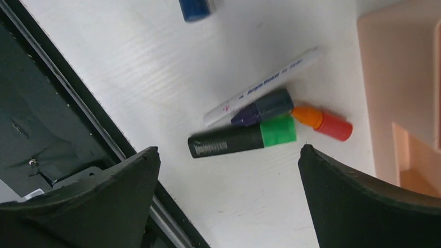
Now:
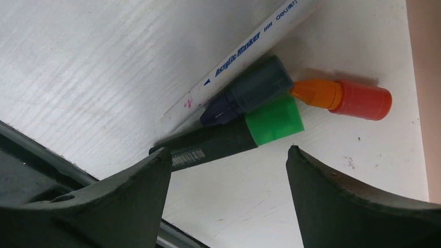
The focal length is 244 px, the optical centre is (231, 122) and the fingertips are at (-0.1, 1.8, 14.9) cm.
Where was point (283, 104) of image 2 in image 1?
[285, 120]
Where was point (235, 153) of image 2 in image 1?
[248, 150]
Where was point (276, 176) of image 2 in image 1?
[271, 177]
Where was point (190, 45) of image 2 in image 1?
[233, 73]
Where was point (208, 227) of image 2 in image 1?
[208, 218]
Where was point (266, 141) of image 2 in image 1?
[270, 144]
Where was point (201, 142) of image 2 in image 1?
[227, 137]
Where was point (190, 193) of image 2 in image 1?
[205, 181]
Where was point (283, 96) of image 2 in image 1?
[286, 115]
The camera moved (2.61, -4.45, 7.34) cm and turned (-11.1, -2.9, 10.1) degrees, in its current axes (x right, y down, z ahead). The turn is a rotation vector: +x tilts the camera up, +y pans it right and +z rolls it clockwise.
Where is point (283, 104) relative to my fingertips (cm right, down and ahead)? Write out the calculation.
Match in image 1: (285, 120)
Lens distortion: small
Without the rotation = (285, 120) rotated by (11.1, 2.9, -10.1) degrees = (294, 61)
Shift in y = 61 - 104 = -43 px
Pixels from centre = 61 - 122 = -61 px
Depth = (focal length * move down - pixels from centre * move ahead) / shift = (244 * (-4.45) - (-61) * 7.34) / (-43) = (-1085.8 - (-447.74)) / (-43) = -638.06 / (-43) = 14.8 cm
Right of the camera = (x - centre x) * depth / focal length = (283 - 231) * 14.8 / 244 = 3.2 cm
Down from the camera = (y - centre y) * depth / focal length = (104 - 122) * 14.8 / 244 = -1.1 cm
Offset = (right, down, depth) - fingertips = (3.2, -1.1, 14.8) - (-0.1, 1.8, 14.9) = (3.3, -2.9, -0.1) cm
Between the fingers? no
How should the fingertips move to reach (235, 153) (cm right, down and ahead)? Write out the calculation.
Match in image 1: (248, 150)
Lens distortion: small
Without the rotation = (248, 150) rotated by (11.1, 2.9, -10.1) degrees = (261, 98)
Shift in y = 98 - 153 = -55 px
Pixels from centre = 98 - 122 = -24 px
Depth = (focal length * move down - pixels from centre * move ahead) / shift = (244 * (-4.45) - (-24) * 7.34) / (-55) = (-1085.8 - (-176.16)) / (-55) = -909.64 / (-55) = 16.5 cm
Right of the camera = (x - centre x) * depth / focal length = (235 - 231) * 16.5 / 244 = 0.3 cm
Down from the camera = (y - centre y) * depth / focal length = (153 - 122) * 16.5 / 244 = 2.1 cm
Offset = (right, down, depth) - fingertips = (0.3, 2.1, 16.5) - (-0.1, 1.8, 14.9) = (0.4, 0.3, 1.6) cm
Between the fingers? maybe
